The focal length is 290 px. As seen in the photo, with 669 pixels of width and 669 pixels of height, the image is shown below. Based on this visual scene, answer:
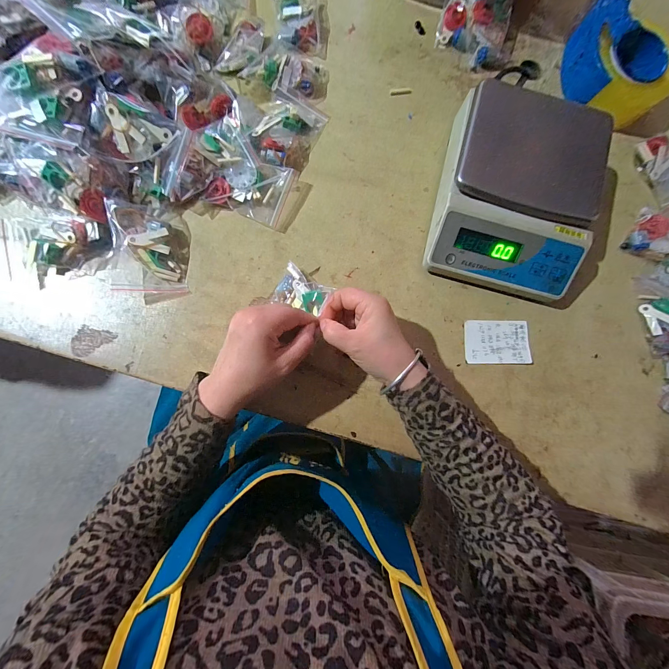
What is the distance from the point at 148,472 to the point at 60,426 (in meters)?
1.070

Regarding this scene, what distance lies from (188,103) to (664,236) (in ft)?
2.204

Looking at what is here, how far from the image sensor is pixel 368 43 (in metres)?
0.437

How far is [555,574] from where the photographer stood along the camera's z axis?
247 millimetres

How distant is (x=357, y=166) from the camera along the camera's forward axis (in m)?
0.414

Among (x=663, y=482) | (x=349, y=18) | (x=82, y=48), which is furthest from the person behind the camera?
(x=349, y=18)

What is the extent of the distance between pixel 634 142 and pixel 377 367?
21.48 inches

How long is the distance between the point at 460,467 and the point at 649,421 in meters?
0.316

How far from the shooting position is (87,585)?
223 mm

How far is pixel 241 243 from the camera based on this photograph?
0.390 m

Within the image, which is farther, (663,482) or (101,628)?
(663,482)

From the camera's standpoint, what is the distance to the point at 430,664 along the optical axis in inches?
7.22

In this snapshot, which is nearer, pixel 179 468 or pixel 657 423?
pixel 179 468

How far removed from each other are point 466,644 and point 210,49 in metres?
0.689

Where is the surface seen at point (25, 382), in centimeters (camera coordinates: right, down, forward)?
(-108.0, 16.7, 101.3)

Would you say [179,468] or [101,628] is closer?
[101,628]

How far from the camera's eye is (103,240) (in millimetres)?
368

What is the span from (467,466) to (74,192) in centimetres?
54.5

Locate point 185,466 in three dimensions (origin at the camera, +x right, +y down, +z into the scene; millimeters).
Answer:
(-151, 134, 294)

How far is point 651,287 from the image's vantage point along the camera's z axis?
419mm

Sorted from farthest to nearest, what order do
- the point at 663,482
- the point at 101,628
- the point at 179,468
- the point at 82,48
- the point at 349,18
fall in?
the point at 349,18 → the point at 663,482 → the point at 82,48 → the point at 179,468 → the point at 101,628

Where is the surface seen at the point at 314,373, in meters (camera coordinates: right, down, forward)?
(-0.026, 0.050, 0.373)

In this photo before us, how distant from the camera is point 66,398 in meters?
1.022
